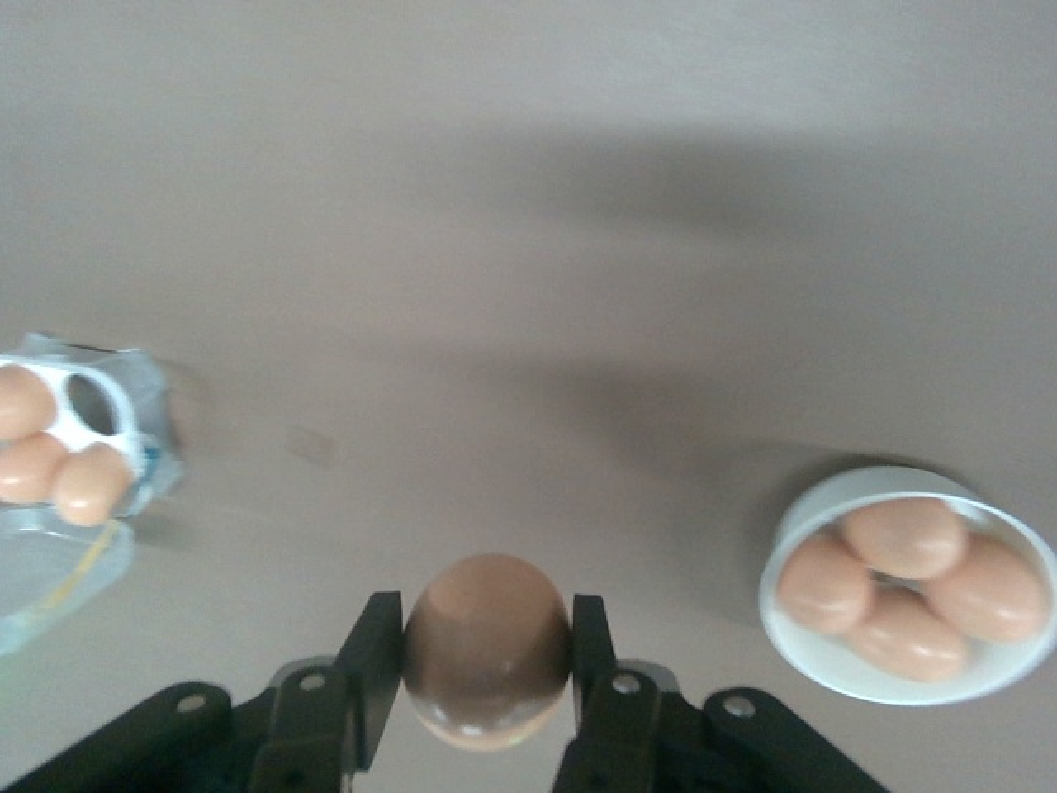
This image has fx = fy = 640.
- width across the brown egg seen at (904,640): 4.6 cm.
